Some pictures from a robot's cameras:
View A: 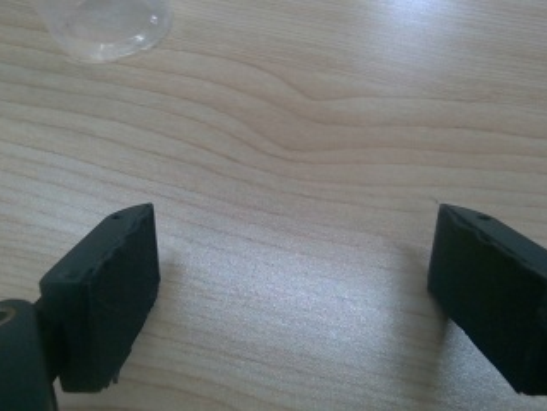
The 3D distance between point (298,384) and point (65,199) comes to 9 cm.
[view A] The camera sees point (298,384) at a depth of 9 cm.
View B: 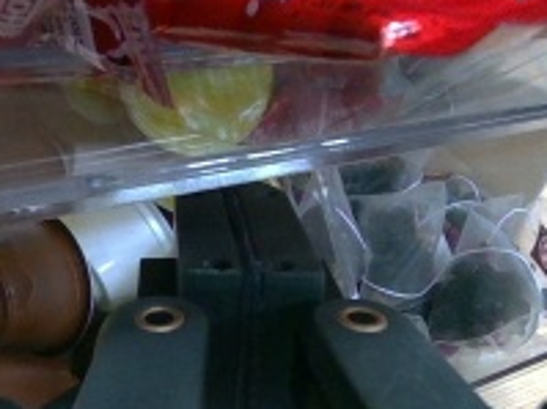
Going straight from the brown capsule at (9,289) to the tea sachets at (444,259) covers 17 cm.
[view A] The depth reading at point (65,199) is 11 cm.
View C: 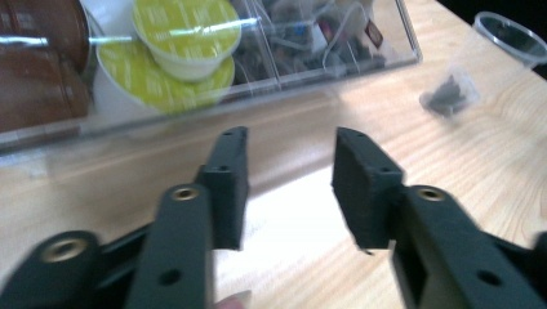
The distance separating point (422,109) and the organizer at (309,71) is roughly 18 cm.
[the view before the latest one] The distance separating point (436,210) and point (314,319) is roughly 19 cm.
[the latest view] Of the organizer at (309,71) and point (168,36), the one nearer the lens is point (168,36).
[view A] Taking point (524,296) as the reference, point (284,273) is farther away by 4 cm.
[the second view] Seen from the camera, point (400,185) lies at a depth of 26 cm.
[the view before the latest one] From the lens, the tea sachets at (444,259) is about 26 cm away.
